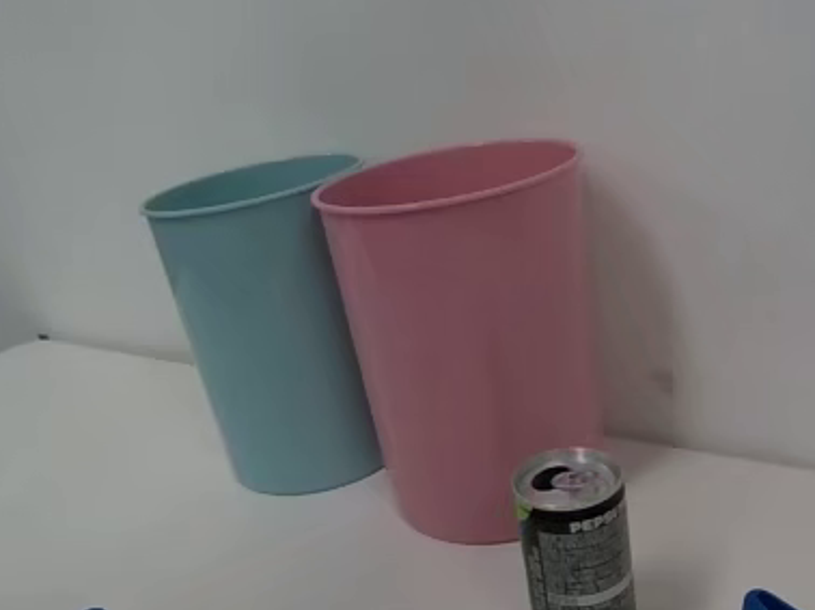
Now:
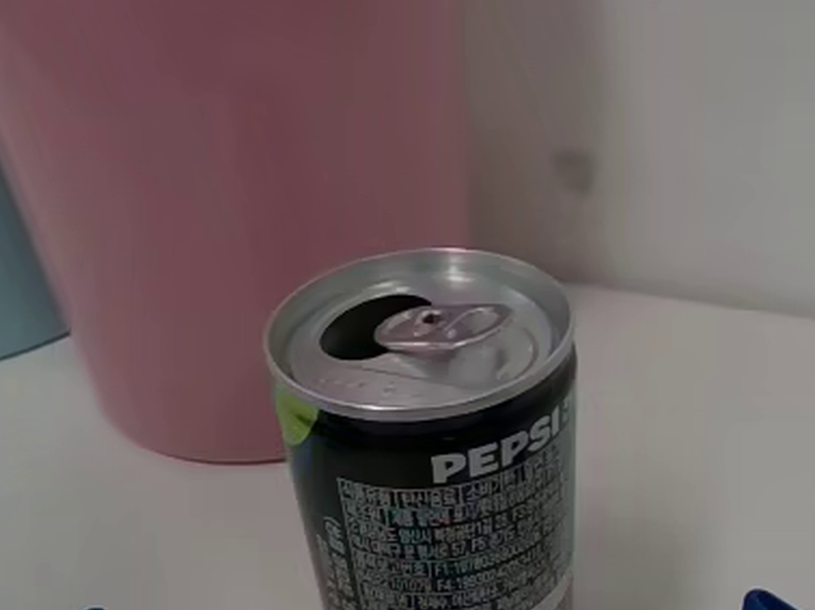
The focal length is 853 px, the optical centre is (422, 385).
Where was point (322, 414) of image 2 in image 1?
[532, 509]
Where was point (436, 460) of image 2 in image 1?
[571, 525]
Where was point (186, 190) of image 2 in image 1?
[462, 411]
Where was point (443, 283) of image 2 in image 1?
[576, 461]
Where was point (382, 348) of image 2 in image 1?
[553, 486]
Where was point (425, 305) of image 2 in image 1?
[569, 470]
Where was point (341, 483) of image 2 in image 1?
[539, 533]
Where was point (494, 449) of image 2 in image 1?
[591, 521]
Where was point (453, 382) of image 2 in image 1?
[578, 499]
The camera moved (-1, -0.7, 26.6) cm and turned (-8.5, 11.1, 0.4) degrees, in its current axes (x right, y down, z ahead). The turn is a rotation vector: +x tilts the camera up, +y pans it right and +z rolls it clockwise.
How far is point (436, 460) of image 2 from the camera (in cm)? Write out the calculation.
In image 1: (571, 525)
Lens distortion: small
With the camera's turn undone = (571, 525) rotated by (8.5, -11.1, -0.4) degrees = (404, 395)
Disparity in y = 395 - 460 = -65 px
Pixels from centre = 395 - 385 = 10 px
Depth = (focal length * move down - pixels from centre * move ahead) / disparity = (853 * (-0.7) - 10 * 26.6) / (-65) = (-597.1 - 266) / (-65) = -863.1 / (-65) = 13.3 cm
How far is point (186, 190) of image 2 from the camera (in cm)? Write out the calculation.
In image 1: (462, 411)
Lens distortion: small
With the camera's turn undone = (462, 411) rotated by (8.5, -11.1, -0.4) degrees = (295, 284)
Disparity in x = 295 - 186 = 109 px
Pixels from centre = 295 - 422 = -127 px
Depth = (focal length * move right - pixels from centre * move ahead) / disparity = (853 * (-1) - (-127) * 26.6) / 109 = (-853 - (-3378.2)) / 109 = 2525.2 / 109 = 23.2 cm
